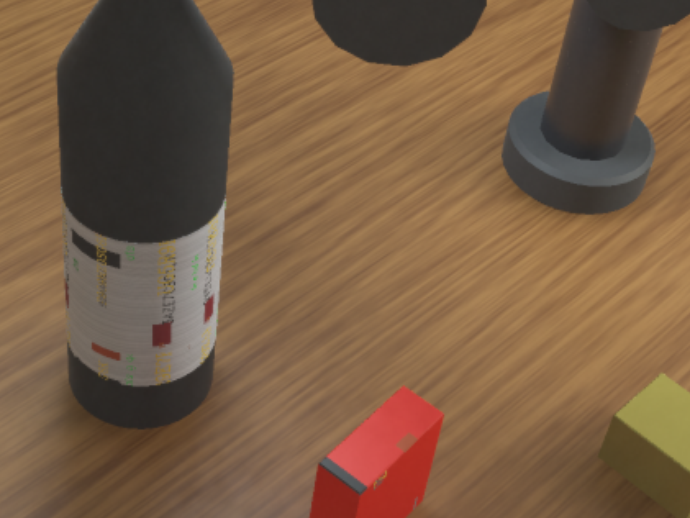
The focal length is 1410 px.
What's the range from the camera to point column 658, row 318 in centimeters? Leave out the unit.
94.6
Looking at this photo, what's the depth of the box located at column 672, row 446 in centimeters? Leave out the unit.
81.8
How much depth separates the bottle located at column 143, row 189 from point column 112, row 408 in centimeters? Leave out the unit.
12.6
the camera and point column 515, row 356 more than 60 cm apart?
yes
